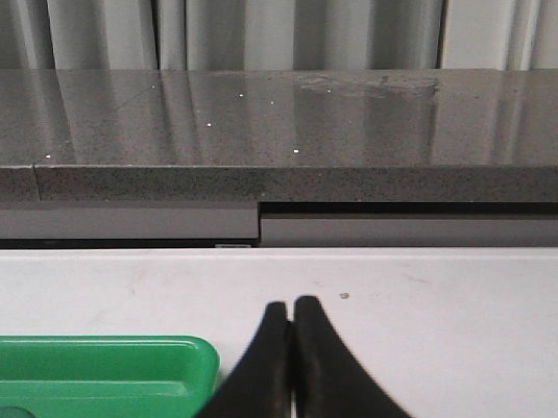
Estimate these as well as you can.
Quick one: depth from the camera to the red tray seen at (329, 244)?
not in view
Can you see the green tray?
yep
